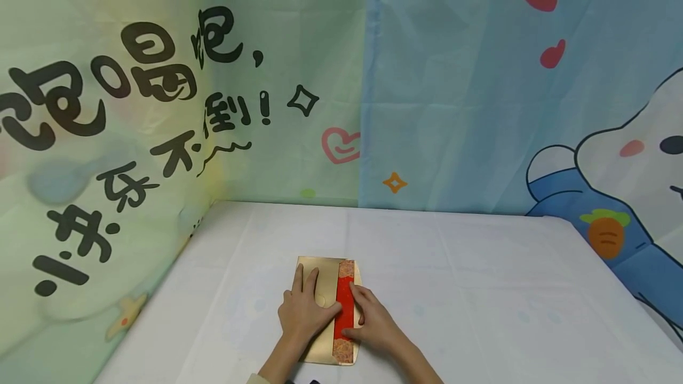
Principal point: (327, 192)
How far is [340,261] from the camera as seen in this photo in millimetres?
593

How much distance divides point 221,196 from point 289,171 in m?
0.23

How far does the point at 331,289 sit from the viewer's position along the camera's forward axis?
1.785 feet

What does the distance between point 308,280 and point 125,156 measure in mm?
415

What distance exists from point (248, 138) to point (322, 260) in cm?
37.3

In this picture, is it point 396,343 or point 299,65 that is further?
point 299,65

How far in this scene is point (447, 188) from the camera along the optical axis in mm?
701

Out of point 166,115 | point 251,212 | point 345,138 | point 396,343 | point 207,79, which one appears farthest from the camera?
point 251,212

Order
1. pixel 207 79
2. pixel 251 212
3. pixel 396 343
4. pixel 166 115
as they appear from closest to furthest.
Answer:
pixel 396 343 → pixel 166 115 → pixel 207 79 → pixel 251 212

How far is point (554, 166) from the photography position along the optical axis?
64.6 cm

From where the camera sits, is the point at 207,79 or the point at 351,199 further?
the point at 351,199

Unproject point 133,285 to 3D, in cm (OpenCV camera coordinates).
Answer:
(-36.8, 19.5, 50.3)

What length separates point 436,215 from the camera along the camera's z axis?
0.75 metres

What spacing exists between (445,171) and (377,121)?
22.9cm

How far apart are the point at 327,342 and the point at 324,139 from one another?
1.557 ft

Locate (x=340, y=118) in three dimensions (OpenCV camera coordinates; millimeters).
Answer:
(28, -188, 603)

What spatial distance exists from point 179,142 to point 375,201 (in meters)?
0.51

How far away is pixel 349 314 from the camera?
0.52 meters

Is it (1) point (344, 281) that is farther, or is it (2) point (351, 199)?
(2) point (351, 199)

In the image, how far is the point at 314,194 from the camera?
30.37 inches

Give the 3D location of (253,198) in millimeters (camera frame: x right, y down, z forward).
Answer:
(-223, 20, 798)

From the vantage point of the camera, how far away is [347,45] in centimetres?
49.1

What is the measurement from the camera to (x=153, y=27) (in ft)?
1.31
